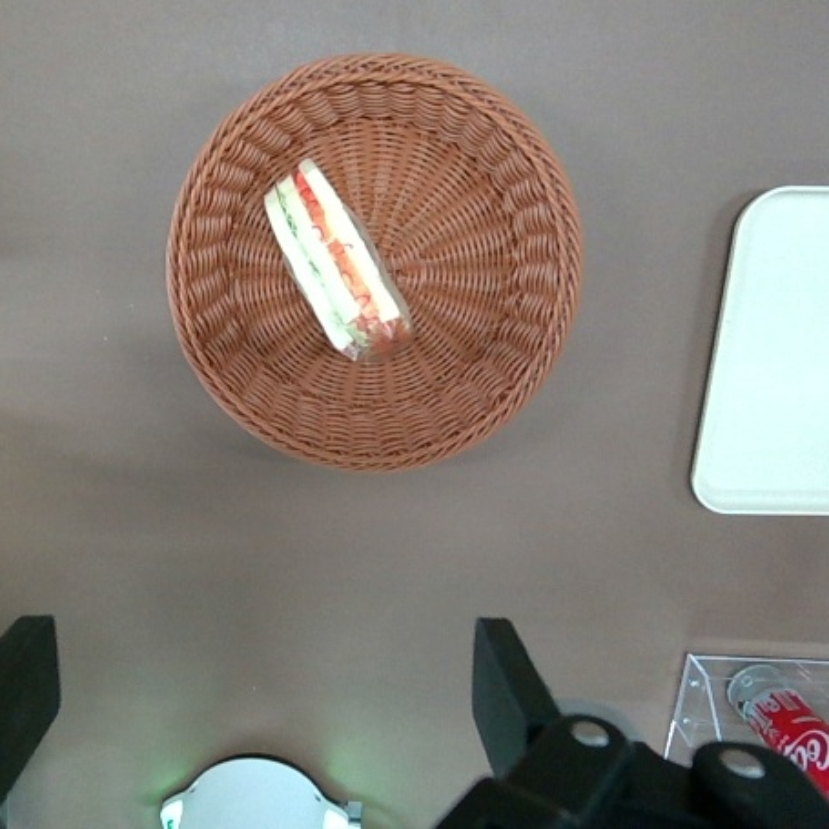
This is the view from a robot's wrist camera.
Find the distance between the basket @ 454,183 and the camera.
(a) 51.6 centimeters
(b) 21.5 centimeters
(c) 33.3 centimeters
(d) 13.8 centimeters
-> (a) 51.6 centimeters
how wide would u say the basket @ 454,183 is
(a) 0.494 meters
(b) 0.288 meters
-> (b) 0.288 meters
